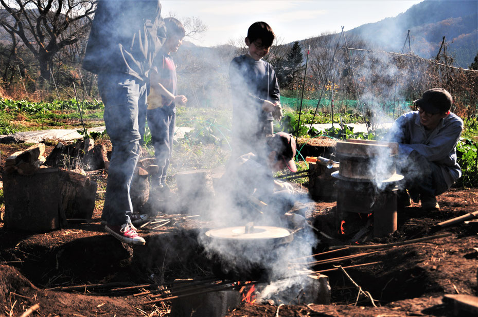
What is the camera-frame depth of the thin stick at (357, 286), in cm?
258.9
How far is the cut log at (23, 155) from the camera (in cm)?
329.3
